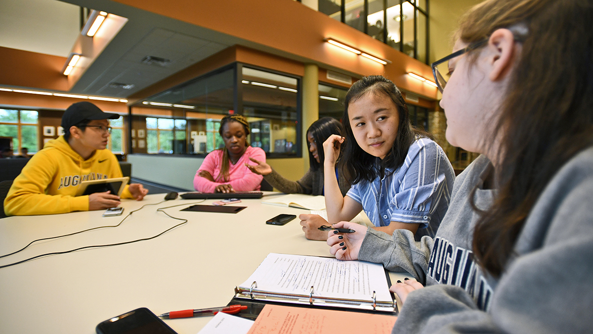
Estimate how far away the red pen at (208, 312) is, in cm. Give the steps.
Opposite edges: (159, 315), (246, 308)
Physical span across the line of sight ≈ 18.2 cm
Span in pixels = √((246 − 159)² + (315 − 308)²) = 87 px
Focal length ≈ 280 px
Depth = focal length × physical span / span in pixels = 280 × 18.2 / 87 = 58.6 cm
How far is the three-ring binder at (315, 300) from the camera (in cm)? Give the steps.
Opposite edges: (234, 289), (395, 302)
Physical span across the line of sight ≈ 35.4 cm
Span in pixels = √((395 − 234)² + (302 − 289)²) = 162 px
Depth = focal length × physical span / span in pixels = 280 × 35.4 / 162 = 61.2 cm
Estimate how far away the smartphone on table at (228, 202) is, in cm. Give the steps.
Opposite edges: (212, 204), (239, 199)
Physical span across the line of sight ≈ 18.5 cm
Span in pixels = √((239 − 212)² + (204 − 199)²) = 27 px
Depth = focal length × physical span / span in pixels = 280 × 18.5 / 27 = 191.9 cm
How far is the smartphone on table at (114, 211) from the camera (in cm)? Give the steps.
Opposite edges: (103, 213), (122, 211)
Physical span across the line of sight ≈ 10.9 cm
Span in pixels = √((122 − 103)² + (213 − 211)²) = 19 px
Depth = focal length × physical span / span in pixels = 280 × 10.9 / 19 = 160.6 cm
